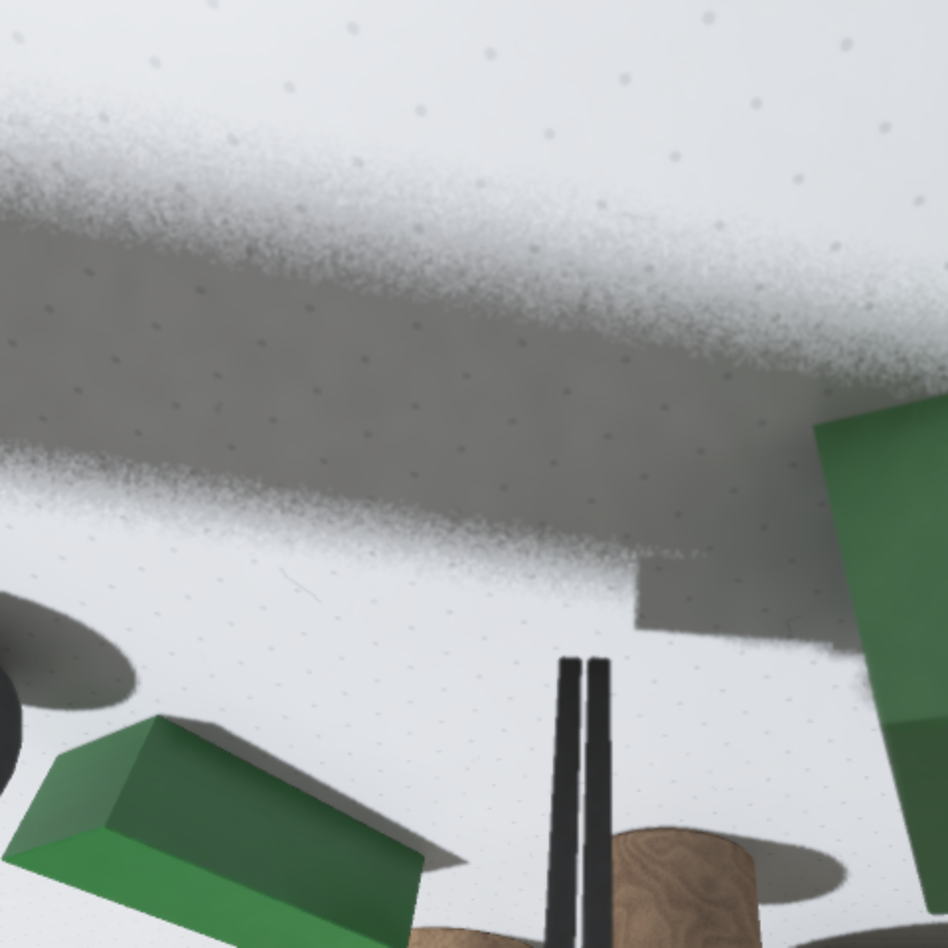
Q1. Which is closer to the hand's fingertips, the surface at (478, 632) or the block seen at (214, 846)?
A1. The surface at (478, 632).

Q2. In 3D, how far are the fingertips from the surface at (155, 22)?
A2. 4 inches.

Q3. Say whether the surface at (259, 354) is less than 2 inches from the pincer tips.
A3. No.

